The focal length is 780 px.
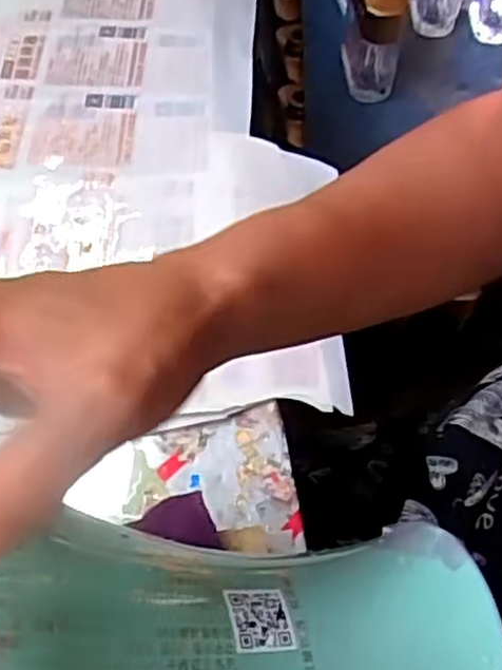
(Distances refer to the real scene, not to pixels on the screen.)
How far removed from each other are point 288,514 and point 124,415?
0.735 feet

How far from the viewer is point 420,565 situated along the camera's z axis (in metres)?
0.29

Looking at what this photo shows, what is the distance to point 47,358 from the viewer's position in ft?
0.70

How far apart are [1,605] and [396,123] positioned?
941 millimetres

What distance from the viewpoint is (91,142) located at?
53.6 cm

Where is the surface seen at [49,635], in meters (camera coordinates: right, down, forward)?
(-0.056, 0.083, 0.213)

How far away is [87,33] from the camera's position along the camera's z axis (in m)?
0.58

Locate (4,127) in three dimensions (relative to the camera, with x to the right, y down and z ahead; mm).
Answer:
(-169, -142, 540)

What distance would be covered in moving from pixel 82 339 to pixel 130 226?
300 millimetres

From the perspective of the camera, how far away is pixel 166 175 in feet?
1.72

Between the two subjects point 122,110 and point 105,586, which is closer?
point 105,586

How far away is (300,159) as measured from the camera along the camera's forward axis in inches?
21.10

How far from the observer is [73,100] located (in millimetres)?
551

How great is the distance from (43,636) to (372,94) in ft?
2.98

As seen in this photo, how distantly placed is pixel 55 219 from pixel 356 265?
0.27 meters

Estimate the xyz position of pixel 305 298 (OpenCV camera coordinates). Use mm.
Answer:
(20, -14, 296)

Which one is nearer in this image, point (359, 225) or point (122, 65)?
point (359, 225)

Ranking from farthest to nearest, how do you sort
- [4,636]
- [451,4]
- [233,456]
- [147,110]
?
[451,4] > [147,110] > [233,456] > [4,636]

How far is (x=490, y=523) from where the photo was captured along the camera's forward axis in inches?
16.69

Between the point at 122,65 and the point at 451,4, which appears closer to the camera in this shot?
the point at 122,65

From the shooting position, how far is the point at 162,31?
1.915 feet

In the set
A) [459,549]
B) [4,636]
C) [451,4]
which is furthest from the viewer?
[451,4]

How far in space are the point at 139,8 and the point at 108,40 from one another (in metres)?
0.04
